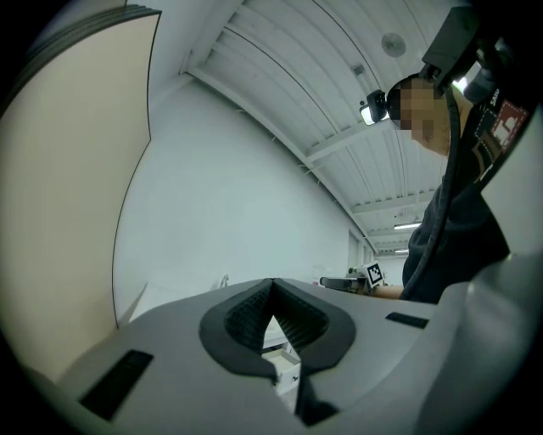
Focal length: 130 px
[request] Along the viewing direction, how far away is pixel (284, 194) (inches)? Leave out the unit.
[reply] 64.4
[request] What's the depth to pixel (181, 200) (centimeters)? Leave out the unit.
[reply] 86.9
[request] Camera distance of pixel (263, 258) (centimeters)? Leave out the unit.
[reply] 127.2
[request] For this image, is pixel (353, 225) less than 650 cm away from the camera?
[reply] Yes.
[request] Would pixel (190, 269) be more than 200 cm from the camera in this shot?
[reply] No.
